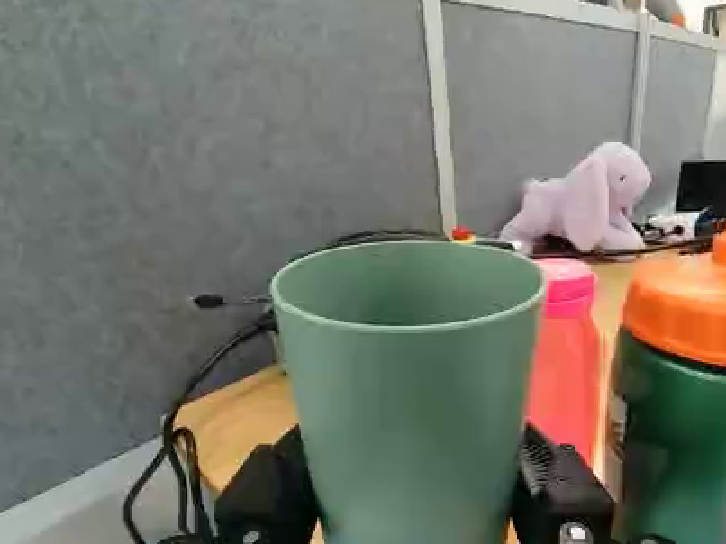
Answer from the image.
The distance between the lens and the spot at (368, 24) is 26.1 inches.
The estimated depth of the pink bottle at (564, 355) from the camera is 9.9 inches.
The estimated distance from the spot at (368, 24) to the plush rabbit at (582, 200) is 17.3 inches.
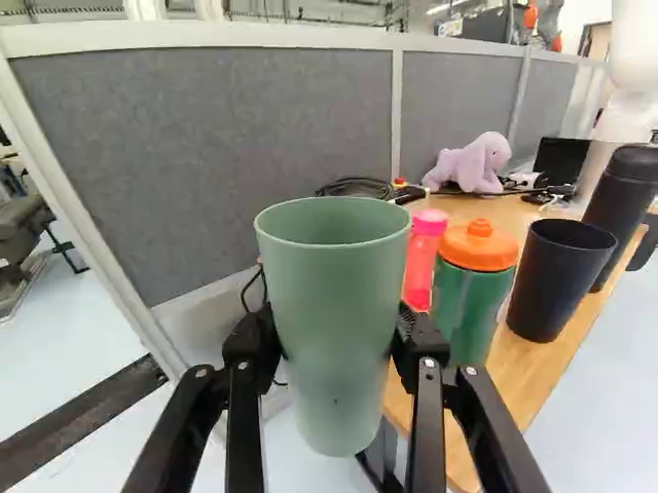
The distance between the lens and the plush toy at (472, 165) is 31.0 inches.
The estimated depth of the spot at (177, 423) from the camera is 3.7 inches.
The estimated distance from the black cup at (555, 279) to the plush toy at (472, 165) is 24.1 inches.
